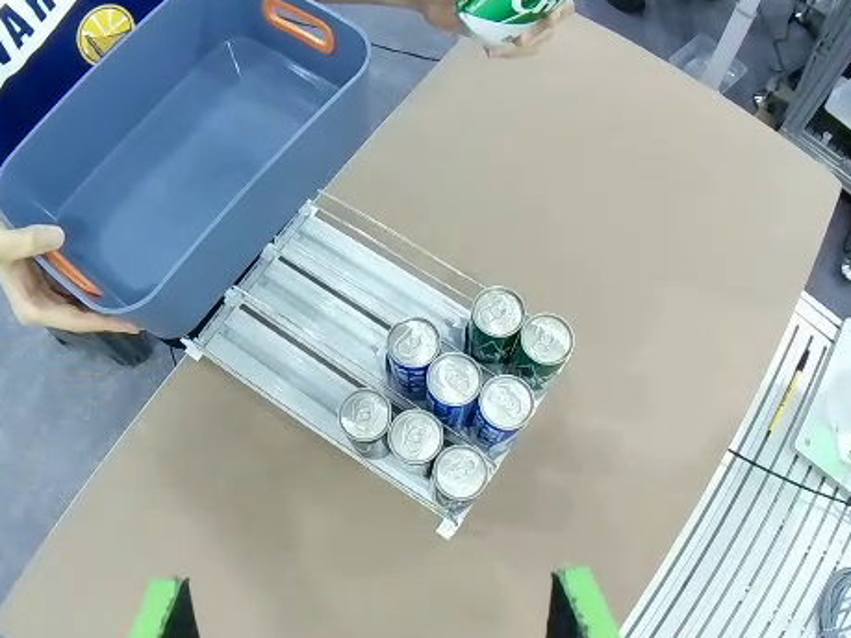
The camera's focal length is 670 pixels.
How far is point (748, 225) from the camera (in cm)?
78.6
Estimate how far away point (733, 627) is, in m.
0.774
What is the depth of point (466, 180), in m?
0.824
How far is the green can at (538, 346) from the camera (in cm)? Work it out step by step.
Physical span ≈ 4.9 cm
Edges: (522, 333), (562, 365)
Apparent span = √((562 − 522)² + (365 − 333)²) = 51 px
Distance from the camera = focal length × physical span / apparent span = 670 × 4.9 / 51 = 64.4 cm
